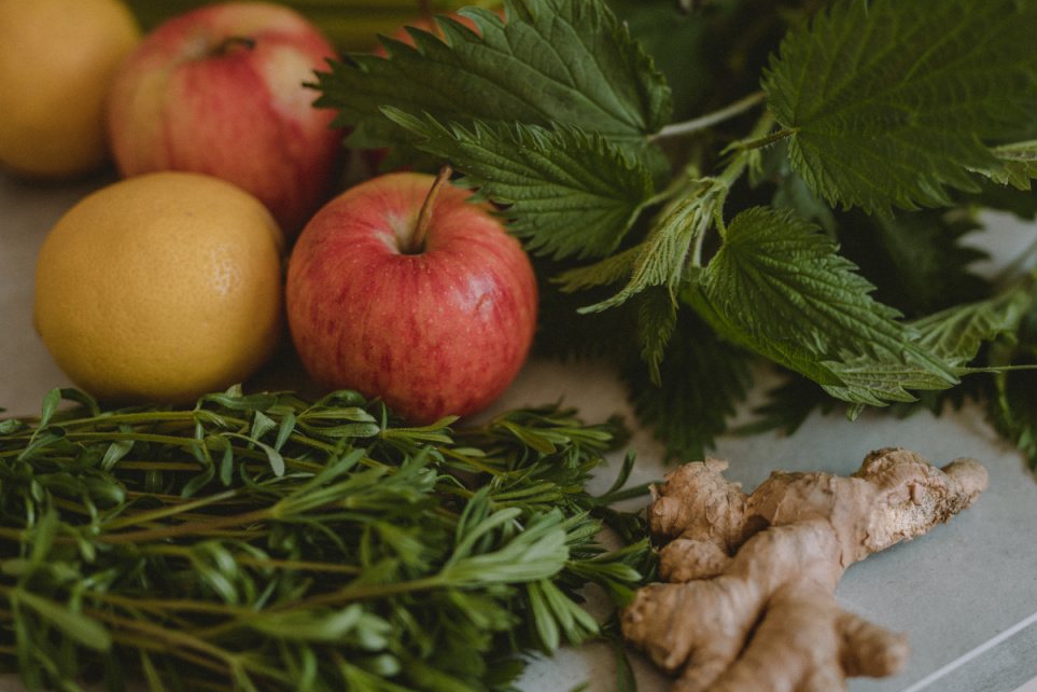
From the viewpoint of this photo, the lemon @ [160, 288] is 301mm away.
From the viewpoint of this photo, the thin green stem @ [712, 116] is 348mm away.
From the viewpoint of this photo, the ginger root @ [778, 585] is 269mm away.
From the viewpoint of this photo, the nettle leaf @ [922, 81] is 271mm away.
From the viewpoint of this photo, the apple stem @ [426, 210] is 310mm away.
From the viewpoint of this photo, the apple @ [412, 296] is 292mm away.
